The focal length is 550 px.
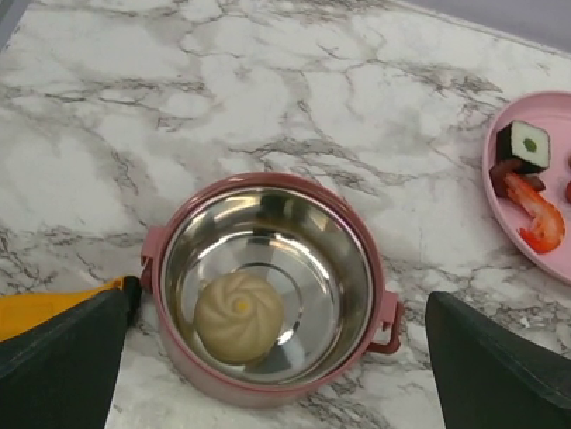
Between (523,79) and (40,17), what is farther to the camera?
(523,79)

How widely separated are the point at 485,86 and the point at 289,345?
327 mm

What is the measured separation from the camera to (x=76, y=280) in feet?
1.26

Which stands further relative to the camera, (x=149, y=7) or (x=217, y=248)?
(x=149, y=7)

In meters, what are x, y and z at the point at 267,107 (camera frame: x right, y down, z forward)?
(-0.015, -0.092, 0.479)

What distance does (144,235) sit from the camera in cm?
40.7

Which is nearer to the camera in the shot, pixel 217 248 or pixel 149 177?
pixel 217 248

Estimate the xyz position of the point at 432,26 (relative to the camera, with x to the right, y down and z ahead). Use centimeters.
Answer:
(14.9, -19.1, 56.0)

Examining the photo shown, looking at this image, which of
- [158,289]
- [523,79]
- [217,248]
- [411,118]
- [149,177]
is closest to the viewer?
[158,289]

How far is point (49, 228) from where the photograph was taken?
39.7 cm

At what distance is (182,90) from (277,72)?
0.287 ft

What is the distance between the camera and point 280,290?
0.40 m

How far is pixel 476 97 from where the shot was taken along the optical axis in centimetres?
52.6

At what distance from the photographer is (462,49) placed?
21.71 inches

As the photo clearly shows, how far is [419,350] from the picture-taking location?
1.322ft

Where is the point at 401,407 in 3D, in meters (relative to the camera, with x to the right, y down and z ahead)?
(0.082, 0.136, 0.382)

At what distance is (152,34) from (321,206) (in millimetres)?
238

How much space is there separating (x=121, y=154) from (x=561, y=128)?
15.80 inches

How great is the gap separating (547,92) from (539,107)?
0.01 metres

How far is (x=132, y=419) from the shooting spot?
1.146ft

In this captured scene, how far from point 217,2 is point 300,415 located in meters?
0.38

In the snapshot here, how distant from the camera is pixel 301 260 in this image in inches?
16.05

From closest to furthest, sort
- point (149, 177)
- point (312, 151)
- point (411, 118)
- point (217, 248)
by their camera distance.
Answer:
point (217, 248) → point (149, 177) → point (312, 151) → point (411, 118)
